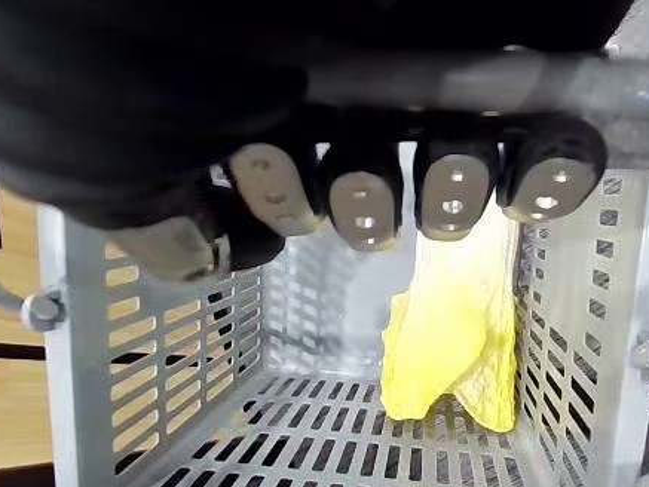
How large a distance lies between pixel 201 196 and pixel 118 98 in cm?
3.3

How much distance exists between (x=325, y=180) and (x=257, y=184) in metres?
0.013

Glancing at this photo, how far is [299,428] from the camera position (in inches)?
11.88

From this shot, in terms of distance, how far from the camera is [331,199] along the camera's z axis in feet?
0.280

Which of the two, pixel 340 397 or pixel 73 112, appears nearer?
pixel 73 112

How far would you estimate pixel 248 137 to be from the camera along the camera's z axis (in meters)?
0.070

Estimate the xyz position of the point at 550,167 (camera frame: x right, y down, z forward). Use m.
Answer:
(0.039, -0.013, 0.074)

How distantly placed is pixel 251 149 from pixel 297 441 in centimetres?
25.5

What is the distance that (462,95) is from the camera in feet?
0.239

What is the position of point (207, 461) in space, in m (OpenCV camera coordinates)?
(-0.069, 0.129, 0.272)

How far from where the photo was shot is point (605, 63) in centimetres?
7.0

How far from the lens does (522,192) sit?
0.266 feet

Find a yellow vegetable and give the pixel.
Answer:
(456, 327)

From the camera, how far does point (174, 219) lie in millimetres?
83

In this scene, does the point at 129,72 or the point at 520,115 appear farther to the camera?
the point at 520,115

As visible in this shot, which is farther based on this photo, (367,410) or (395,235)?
(367,410)

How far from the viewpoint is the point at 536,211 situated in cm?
8.5

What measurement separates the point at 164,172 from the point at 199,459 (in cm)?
25.5
